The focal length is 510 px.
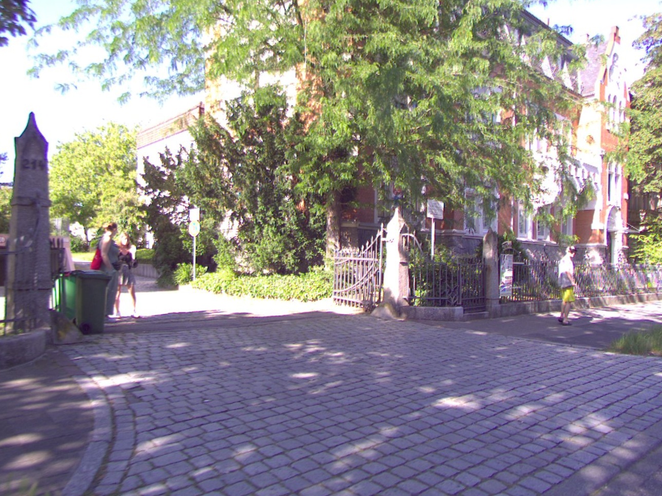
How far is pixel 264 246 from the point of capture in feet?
51.5

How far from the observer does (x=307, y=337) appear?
7.96m

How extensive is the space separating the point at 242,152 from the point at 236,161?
352mm

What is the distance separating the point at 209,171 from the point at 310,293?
4.99m

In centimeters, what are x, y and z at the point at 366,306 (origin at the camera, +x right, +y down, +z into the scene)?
(82, 130, 1194)

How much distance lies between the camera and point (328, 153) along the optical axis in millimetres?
15078

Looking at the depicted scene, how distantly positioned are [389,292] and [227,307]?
144 inches

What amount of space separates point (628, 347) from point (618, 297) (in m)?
10.1

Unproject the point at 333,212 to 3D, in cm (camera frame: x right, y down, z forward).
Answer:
(5, -99, 1507)

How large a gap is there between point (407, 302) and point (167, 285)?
11912 mm

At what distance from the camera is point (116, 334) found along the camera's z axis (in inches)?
292

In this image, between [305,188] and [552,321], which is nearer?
[552,321]

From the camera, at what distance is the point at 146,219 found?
21047mm

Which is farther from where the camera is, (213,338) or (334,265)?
(334,265)

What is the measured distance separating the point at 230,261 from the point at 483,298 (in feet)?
28.6

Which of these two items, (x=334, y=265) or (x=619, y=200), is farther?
(x=619, y=200)

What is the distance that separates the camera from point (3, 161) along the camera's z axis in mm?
42224

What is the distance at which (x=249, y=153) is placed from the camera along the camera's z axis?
14.7 m

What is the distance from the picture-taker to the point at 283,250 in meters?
15.6

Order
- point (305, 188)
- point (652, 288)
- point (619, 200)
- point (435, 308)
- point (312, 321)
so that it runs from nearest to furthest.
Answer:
point (312, 321), point (435, 308), point (305, 188), point (652, 288), point (619, 200)

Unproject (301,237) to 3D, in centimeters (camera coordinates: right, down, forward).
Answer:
(-90, -30, 1550)

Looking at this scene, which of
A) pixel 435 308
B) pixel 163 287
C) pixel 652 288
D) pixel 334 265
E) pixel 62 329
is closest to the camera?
pixel 62 329

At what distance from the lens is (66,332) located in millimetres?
6694
